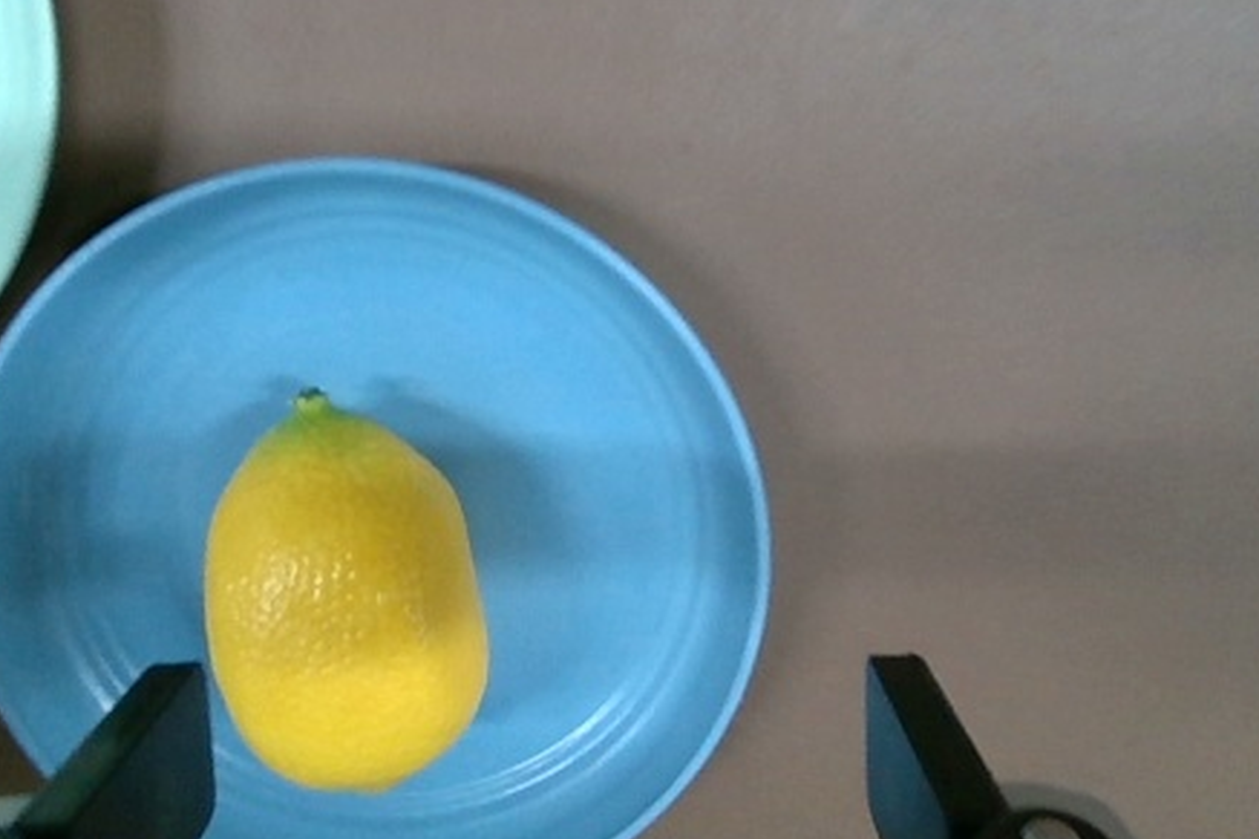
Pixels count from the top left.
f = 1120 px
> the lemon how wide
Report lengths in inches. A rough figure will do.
approx. 2 inches
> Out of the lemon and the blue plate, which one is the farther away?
the blue plate
